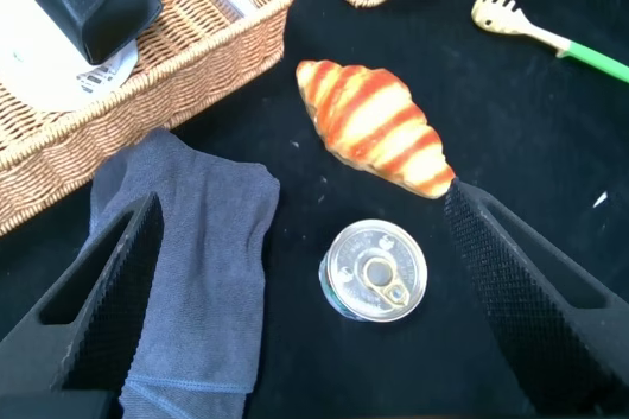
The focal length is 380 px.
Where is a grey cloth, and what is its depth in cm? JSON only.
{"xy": [191, 375], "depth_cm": 23.5}
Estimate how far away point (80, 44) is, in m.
0.243
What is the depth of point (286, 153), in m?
0.307
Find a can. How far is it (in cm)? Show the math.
Location: (373, 268)
Edge pixels: (373, 220), (373, 321)
Span in the image = 321 - 220 = 101 px
Physical span: about 6.6 cm
Depth = focal length * physical span / span in the image = 380 * 6.6 / 101 = 24.8 cm
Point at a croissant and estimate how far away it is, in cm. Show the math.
Location: (376, 132)
Edge pixels: (331, 61), (416, 194)
Span in the image = sqrt((416 - 331)^2 + (194 - 61)^2) = 158 px
Physical span: about 12.5 cm
Depth = focal length * physical span / span in the image = 380 * 12.5 / 158 = 30.1 cm
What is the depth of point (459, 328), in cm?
27.5
